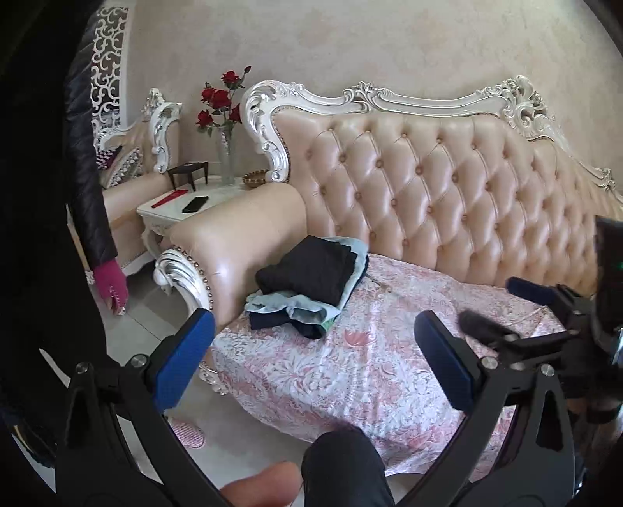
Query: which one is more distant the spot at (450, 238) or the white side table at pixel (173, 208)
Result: white side table at pixel (173, 208)
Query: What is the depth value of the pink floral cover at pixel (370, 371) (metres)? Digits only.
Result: 0.408
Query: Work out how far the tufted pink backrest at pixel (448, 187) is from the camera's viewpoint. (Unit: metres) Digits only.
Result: 0.722
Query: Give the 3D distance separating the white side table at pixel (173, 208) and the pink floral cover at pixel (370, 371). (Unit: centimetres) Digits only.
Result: 93.8
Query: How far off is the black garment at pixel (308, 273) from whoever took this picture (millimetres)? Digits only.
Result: 553
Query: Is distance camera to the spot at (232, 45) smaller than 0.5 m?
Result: no
